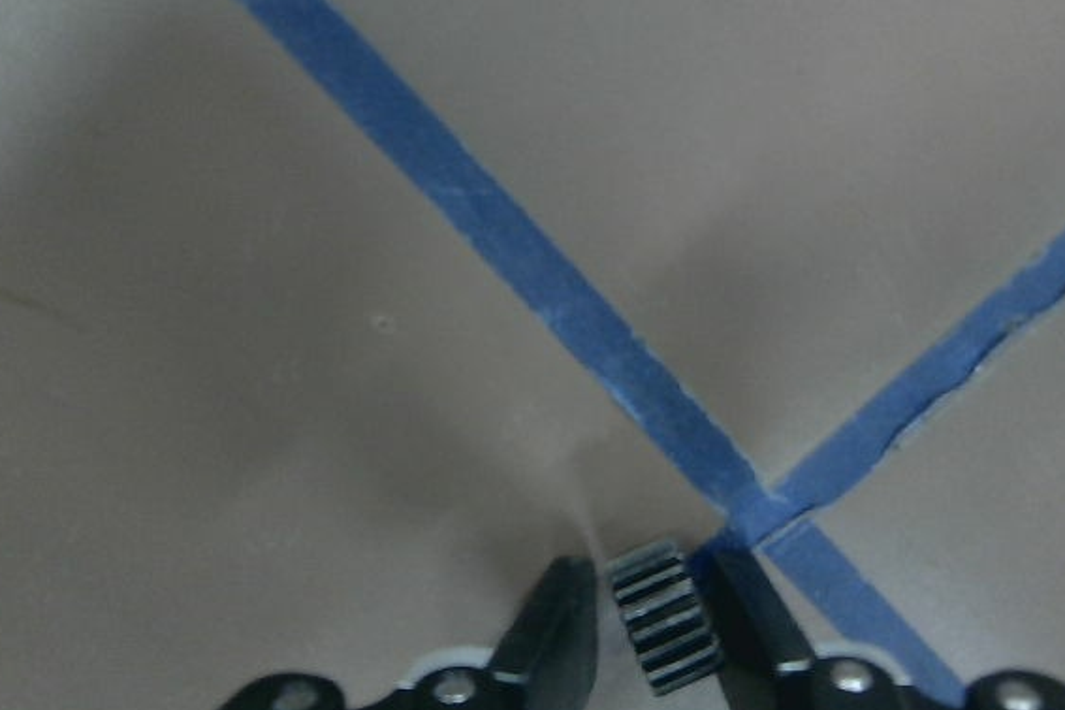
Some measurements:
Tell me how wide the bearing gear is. About 1.3 centimetres
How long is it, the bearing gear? About 2.3 centimetres
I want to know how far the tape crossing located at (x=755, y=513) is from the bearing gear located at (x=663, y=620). About 2.5 centimetres
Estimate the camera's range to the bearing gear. About 14.0 centimetres
